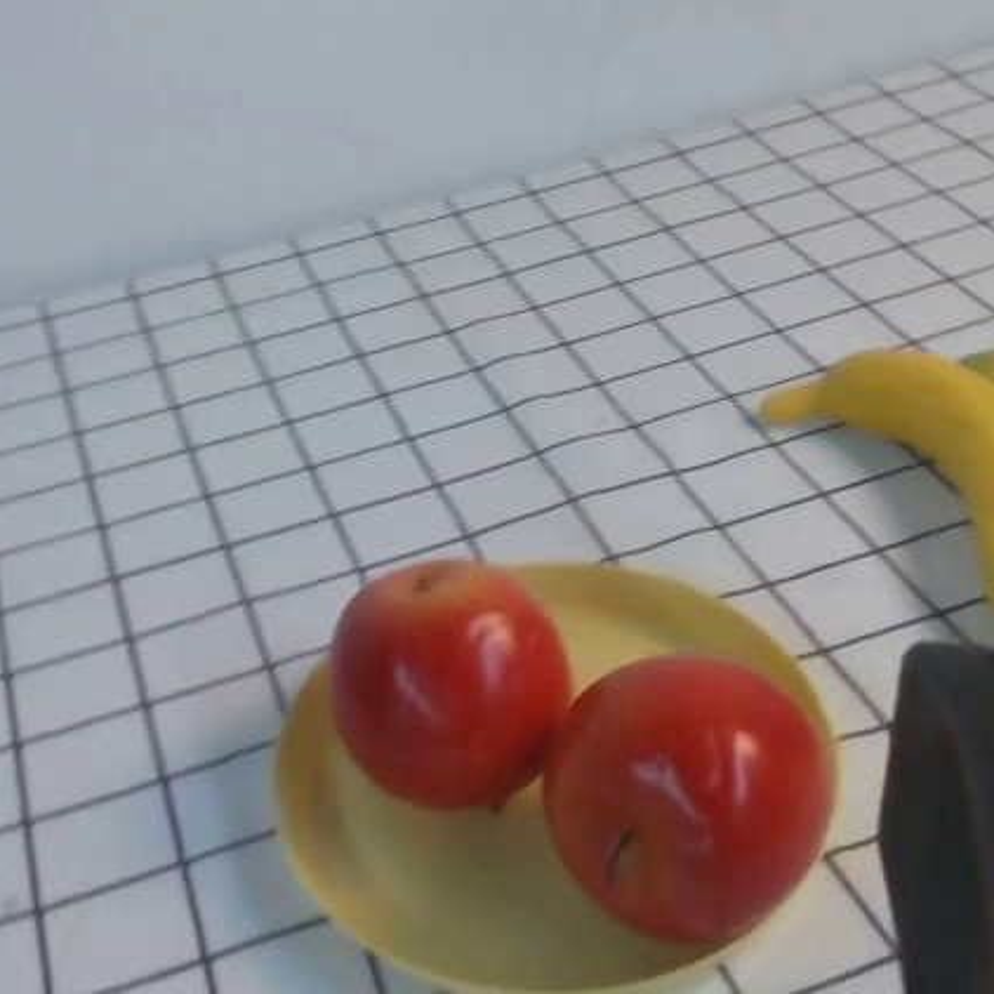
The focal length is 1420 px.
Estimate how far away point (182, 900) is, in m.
0.459
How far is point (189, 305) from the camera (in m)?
0.762
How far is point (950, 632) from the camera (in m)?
0.502
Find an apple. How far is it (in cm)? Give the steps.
Location: (691, 771)
Endpoints: (577, 700), (796, 887)
Apparent size = sqrt((796 - 577)^2 + (887 - 700)^2) = 288 px
Real size: about 7.6 cm
Depth = focal length * real size / apparent size = 1420 * 7.6 / 288 = 37.5 cm
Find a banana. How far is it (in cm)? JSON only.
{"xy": [917, 399], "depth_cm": 56.8}
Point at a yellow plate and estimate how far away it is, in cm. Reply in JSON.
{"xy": [460, 898], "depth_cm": 44.1}
